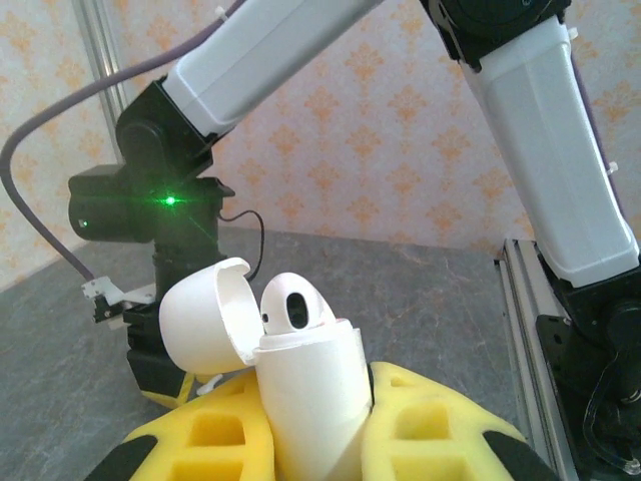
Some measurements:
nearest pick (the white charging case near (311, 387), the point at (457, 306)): white charging case near (311, 387)
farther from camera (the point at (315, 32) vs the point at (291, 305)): point at (315, 32)
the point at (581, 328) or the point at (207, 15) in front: point at (581, 328)
